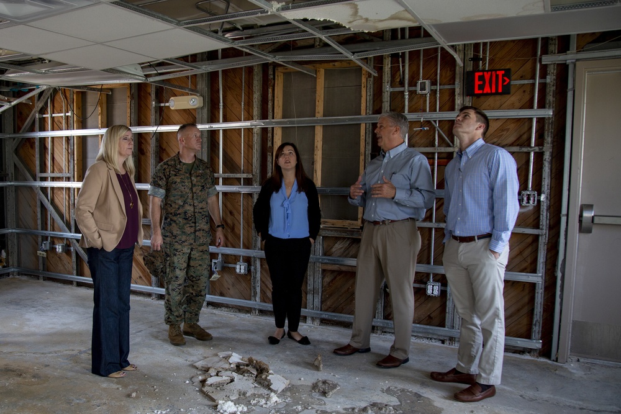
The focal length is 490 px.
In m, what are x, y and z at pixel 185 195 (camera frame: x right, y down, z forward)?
(-1.06, -0.09, 4.17)

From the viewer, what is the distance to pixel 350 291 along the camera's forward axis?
15.5 ft

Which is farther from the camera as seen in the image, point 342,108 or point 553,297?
point 342,108

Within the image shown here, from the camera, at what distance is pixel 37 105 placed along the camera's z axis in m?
6.45

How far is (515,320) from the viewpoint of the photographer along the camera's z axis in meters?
4.10

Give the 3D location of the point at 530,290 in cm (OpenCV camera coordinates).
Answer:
(181, 69, 405)

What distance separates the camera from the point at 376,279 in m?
3.91

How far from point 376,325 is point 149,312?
236 cm

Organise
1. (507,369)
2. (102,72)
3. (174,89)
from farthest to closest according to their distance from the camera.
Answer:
(174,89), (102,72), (507,369)

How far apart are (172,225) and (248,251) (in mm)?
1141

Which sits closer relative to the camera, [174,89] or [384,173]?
[384,173]

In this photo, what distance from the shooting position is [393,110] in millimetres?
4461

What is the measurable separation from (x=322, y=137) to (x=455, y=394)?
2595 mm

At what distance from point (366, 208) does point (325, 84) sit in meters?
1.51

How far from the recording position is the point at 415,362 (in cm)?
381

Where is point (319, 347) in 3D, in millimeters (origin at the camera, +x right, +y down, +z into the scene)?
(76, 1182, 4148)

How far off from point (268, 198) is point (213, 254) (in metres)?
1.56

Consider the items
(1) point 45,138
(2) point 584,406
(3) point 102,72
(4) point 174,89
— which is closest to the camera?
(2) point 584,406

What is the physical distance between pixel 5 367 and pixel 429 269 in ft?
11.1

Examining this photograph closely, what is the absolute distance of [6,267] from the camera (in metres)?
6.84

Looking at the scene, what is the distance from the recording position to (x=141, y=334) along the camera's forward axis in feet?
14.5

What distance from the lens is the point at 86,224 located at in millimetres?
3123

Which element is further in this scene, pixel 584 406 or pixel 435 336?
pixel 435 336
